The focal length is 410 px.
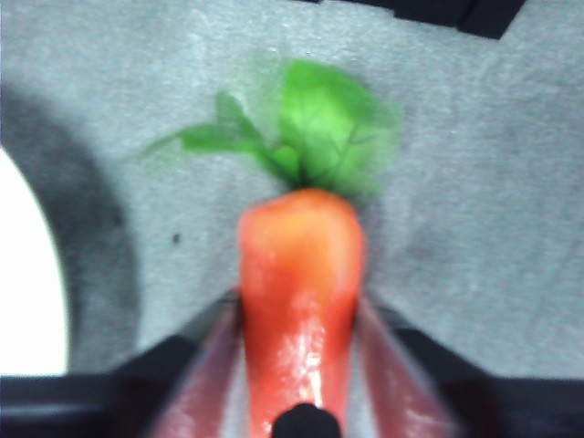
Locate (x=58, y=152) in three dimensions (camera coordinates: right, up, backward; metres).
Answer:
(-0.097, 0.026, -0.167)

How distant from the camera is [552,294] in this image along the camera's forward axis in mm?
144

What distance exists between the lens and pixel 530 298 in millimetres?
144

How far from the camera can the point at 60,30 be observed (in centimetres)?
17.3

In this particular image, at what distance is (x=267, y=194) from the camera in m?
0.16

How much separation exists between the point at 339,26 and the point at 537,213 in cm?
10.2

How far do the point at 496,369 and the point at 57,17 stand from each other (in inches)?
8.70

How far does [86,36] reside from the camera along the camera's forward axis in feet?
0.56

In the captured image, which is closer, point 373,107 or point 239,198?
point 373,107

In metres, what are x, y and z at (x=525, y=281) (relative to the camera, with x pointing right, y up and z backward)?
(0.079, -0.022, -0.145)

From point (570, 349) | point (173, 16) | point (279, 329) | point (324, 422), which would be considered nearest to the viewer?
point (324, 422)

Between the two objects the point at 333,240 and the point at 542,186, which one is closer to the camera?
the point at 333,240

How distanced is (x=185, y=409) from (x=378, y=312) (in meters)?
0.05

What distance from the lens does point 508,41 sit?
15.6 cm

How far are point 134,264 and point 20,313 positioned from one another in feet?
0.15

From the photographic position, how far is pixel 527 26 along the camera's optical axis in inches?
6.15

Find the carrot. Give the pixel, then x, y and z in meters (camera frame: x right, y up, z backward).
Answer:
[302,274], at (0.001, -0.016, -0.117)

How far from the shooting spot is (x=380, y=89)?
158 mm
